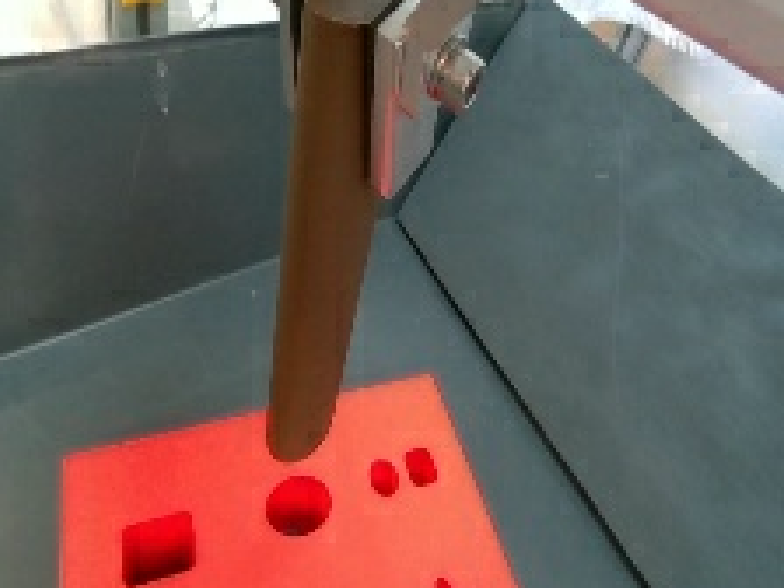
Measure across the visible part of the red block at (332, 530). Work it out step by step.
True size ≈ 23.2 cm
Opposite edges: (64, 530), (495, 530)
Size in pixels = 495 - 64 = 431 px
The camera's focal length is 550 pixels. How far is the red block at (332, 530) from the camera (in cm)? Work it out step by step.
Distance from the camera = focal length · true size / size in pixels = 550 · 23.2 / 431 = 29.6 cm
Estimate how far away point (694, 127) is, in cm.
40.3
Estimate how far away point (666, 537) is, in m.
0.357
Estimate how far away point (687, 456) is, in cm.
36.1
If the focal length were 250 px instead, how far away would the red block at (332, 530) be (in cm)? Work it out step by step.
Distance from the camera = focal length · true size / size in pixels = 250 · 23.2 / 431 = 13.5 cm
